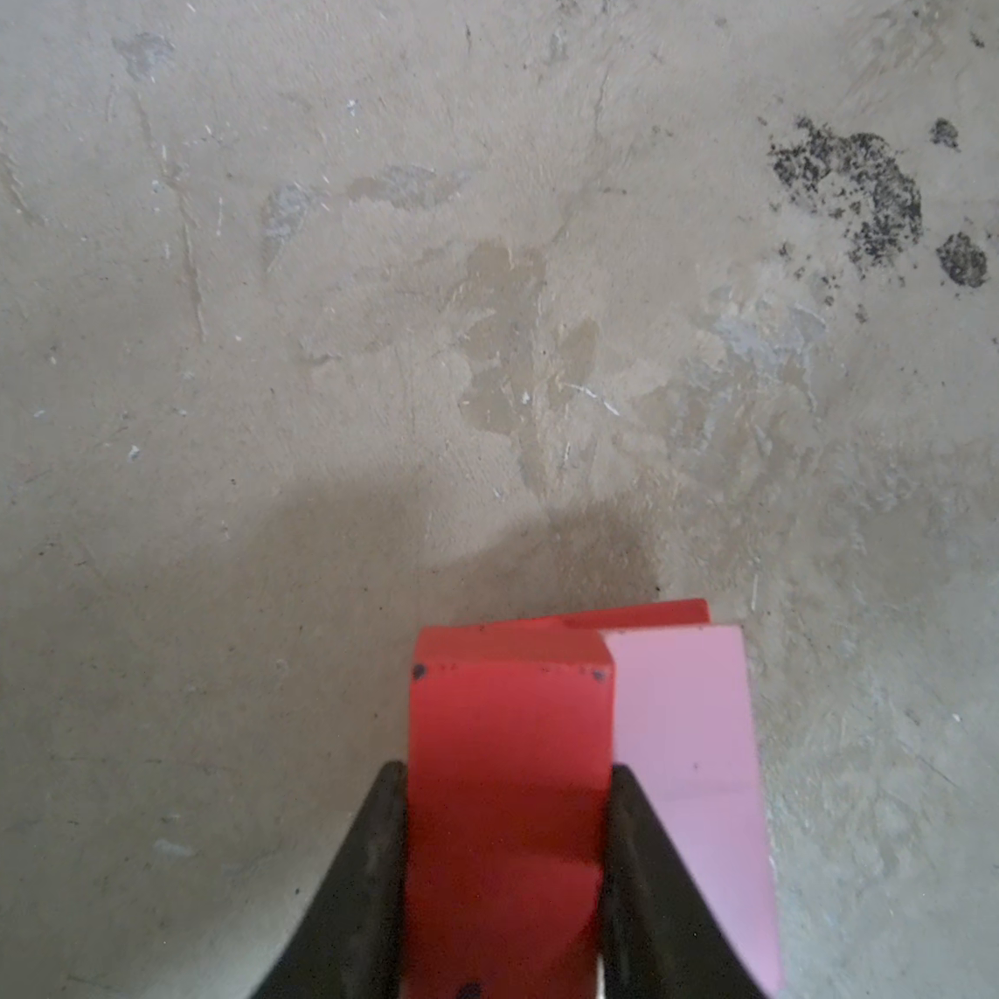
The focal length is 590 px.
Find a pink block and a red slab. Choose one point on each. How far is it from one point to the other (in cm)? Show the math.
Pink block: at (685, 742), depth: about 11.2 cm
Red slab: at (510, 690), depth: about 8.2 cm
Offset across the image: about 3.9 cm
Depth offset = 11.2 - 8.2 = 3.0 cm
Distance = sqrt(offset across the image^2 + depth offset^2) = sqrt(3.9^2 + 3.0^2) = 4.9 cm
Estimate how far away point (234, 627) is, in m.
0.15
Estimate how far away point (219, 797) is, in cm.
14.1
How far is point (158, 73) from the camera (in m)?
0.19
